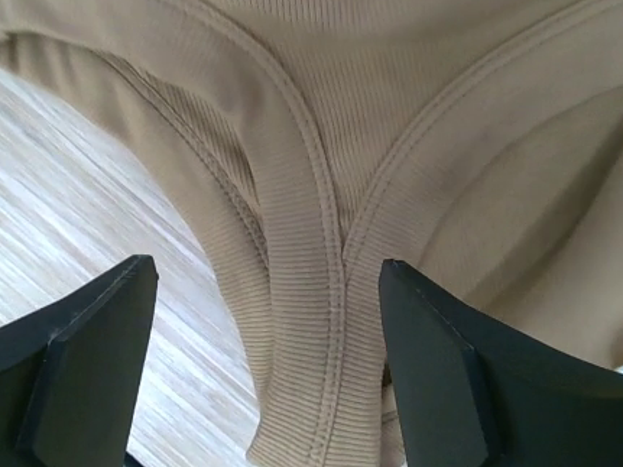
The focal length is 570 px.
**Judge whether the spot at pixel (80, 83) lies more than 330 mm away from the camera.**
nope

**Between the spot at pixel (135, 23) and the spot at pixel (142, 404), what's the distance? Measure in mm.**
145

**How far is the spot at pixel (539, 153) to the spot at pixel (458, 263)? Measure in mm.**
40

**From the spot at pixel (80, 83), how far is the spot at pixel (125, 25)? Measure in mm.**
27

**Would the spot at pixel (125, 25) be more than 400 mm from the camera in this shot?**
nope

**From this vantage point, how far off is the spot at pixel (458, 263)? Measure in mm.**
176

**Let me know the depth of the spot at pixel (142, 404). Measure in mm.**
226

